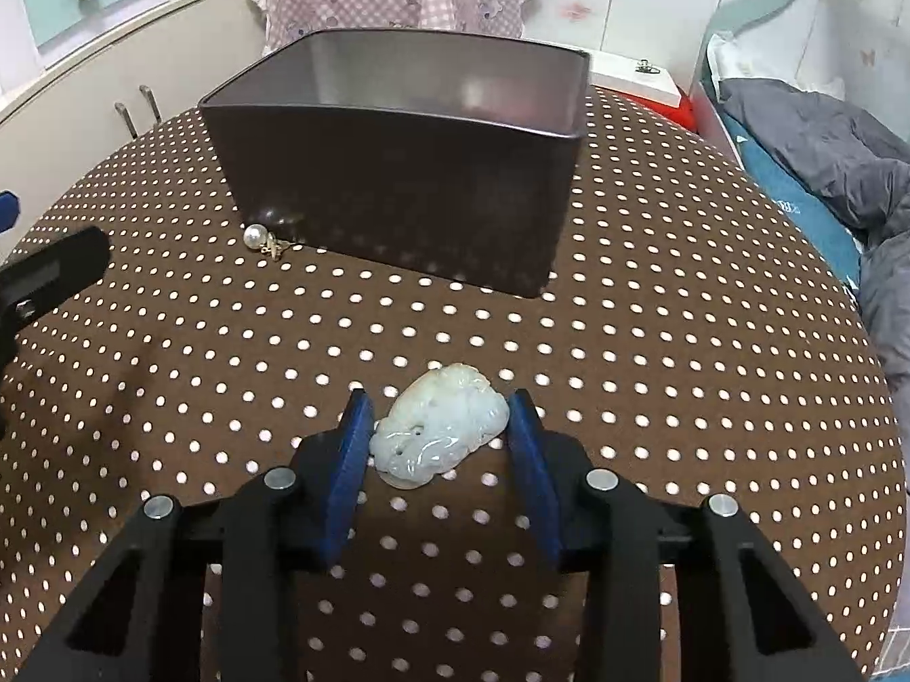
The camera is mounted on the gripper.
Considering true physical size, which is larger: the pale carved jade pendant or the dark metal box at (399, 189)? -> the dark metal box
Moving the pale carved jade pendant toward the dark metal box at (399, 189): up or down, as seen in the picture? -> up
